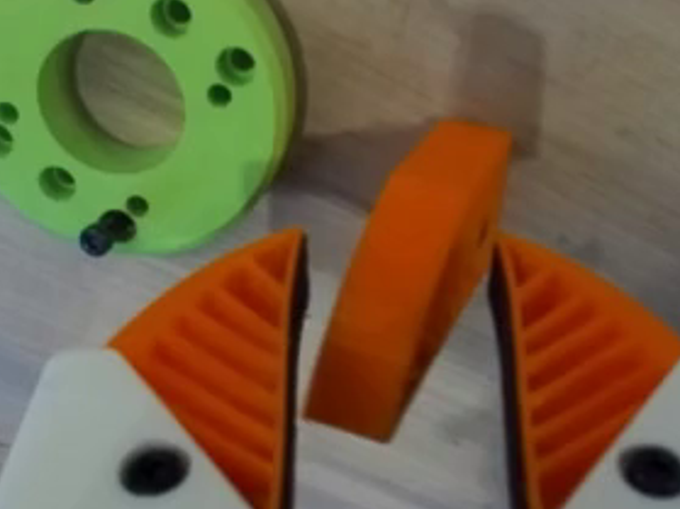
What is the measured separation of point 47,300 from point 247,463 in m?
0.16

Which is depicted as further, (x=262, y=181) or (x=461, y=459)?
(x=461, y=459)

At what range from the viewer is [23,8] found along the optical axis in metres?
0.23

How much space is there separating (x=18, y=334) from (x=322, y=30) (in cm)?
14.4

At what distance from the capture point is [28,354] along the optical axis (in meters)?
0.30

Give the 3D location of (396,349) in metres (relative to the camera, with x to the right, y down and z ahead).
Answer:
(0.012, 0.020, 0.187)

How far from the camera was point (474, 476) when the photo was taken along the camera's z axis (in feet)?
0.99

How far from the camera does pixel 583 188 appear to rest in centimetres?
25.4

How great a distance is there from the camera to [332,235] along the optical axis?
26.9cm

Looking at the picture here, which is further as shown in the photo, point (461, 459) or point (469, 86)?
point (461, 459)

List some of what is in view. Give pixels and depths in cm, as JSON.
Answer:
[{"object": "green disc", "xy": [118, 88], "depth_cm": 25.5}]

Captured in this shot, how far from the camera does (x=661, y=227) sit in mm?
256

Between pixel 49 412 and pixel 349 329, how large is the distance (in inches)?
2.54

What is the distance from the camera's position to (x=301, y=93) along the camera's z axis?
0.25 m

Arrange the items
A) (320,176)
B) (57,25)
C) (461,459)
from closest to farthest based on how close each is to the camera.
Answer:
(57,25) < (320,176) < (461,459)

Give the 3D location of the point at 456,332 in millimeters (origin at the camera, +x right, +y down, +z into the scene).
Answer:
(37, 25, 279)

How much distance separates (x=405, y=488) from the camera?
1.010 feet

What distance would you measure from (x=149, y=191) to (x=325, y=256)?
0.06 m
